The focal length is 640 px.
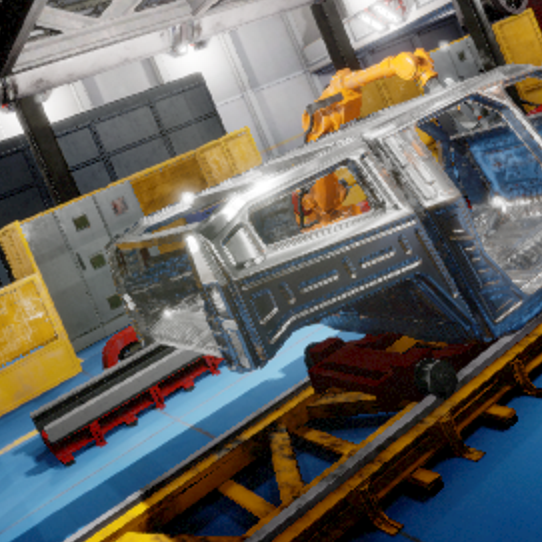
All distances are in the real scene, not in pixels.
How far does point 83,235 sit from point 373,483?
7.54 m

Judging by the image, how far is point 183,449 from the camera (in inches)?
210

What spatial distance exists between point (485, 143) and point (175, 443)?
3.85 metres

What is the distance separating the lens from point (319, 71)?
33.0 metres

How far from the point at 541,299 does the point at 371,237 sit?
128cm

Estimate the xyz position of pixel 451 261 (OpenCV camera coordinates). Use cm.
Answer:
(98, -8, 369)

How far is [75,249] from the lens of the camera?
10103 mm

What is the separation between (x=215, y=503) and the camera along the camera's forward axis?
440 centimetres

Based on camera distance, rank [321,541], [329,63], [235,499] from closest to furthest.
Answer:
[321,541] → [235,499] → [329,63]

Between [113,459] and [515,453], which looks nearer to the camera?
[515,453]

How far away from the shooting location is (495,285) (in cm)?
383

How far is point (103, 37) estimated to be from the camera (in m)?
5.58

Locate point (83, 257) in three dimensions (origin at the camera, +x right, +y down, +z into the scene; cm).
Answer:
(-306, -26, 1017)

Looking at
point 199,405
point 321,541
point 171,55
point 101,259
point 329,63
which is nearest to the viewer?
point 321,541

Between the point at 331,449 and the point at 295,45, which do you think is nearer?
the point at 331,449

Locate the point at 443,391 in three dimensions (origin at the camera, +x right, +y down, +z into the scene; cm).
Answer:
(98, 66, 397)

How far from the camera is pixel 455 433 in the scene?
3.86 metres

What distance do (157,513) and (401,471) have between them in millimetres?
1536

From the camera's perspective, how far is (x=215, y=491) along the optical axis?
4536mm

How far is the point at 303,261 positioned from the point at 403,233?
0.66m

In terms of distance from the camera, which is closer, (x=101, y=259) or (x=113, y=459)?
(x=113, y=459)

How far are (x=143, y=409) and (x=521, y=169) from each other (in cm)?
418

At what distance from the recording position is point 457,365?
422cm
